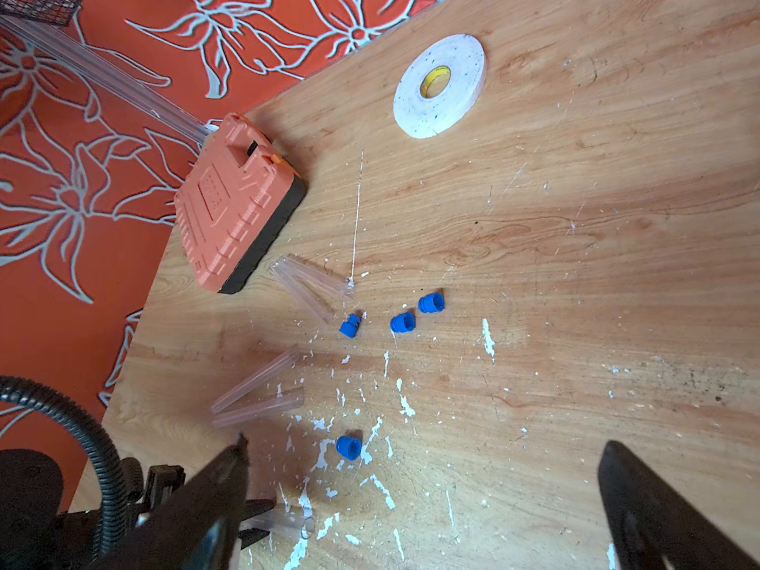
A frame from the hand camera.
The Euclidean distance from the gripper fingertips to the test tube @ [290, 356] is thirty-five centimetres.
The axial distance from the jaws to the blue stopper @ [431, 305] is twenty centimetres.
